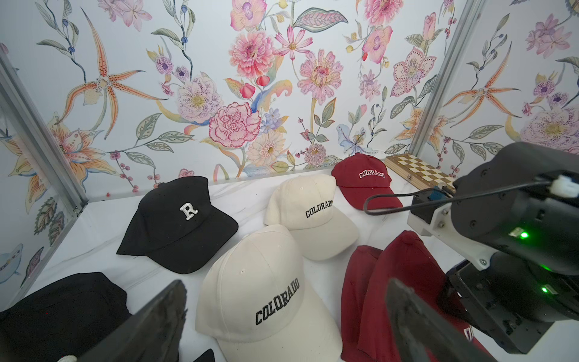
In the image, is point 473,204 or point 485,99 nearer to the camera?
point 473,204

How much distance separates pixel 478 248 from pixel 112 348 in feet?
0.918

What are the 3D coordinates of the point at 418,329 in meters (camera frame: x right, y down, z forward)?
(0.048, 0.052, 0.073)

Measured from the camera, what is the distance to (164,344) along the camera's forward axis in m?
0.082

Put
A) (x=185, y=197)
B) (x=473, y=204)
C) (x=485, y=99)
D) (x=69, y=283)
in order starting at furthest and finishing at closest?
(x=485, y=99)
(x=185, y=197)
(x=69, y=283)
(x=473, y=204)

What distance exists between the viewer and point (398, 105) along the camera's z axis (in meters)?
0.781

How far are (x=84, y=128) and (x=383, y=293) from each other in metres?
0.719

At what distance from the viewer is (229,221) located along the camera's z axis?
0.492 m

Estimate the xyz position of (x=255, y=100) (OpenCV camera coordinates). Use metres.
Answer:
(-0.095, -0.211, 0.608)

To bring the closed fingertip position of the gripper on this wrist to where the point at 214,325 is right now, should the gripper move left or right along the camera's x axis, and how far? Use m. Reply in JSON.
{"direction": "left", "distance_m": 0.109}

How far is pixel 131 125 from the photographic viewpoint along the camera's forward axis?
531mm

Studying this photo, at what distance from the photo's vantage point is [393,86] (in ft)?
2.403

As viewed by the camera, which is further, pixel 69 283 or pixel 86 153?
pixel 86 153

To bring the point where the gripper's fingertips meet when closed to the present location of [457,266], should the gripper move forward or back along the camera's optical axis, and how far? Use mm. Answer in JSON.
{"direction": "forward", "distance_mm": 123}

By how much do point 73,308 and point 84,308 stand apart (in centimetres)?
1.3

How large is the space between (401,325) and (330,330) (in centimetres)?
30.7

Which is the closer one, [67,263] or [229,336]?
[229,336]

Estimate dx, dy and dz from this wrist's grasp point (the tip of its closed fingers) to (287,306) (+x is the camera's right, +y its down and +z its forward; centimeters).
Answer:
(0.1, 14.1, 22.4)

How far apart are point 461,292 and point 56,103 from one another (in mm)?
786

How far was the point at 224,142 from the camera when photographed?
63.4cm

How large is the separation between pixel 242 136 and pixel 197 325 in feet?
1.538

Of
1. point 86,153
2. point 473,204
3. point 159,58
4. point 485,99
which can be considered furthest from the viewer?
point 485,99

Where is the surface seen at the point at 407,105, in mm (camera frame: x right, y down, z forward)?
(470, -258, 791)

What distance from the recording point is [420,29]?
2.150ft

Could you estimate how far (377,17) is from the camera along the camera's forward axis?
59.9 centimetres

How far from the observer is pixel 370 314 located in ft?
0.895

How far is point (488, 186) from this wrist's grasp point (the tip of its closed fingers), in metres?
0.159
